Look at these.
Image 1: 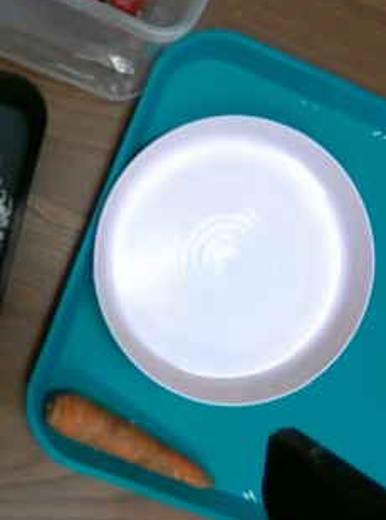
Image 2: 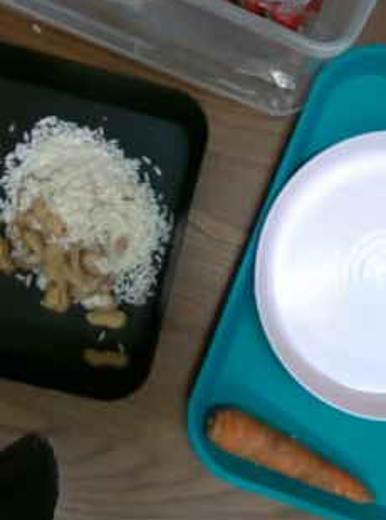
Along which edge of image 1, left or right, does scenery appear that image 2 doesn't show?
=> right
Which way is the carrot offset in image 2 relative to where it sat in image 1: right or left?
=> right
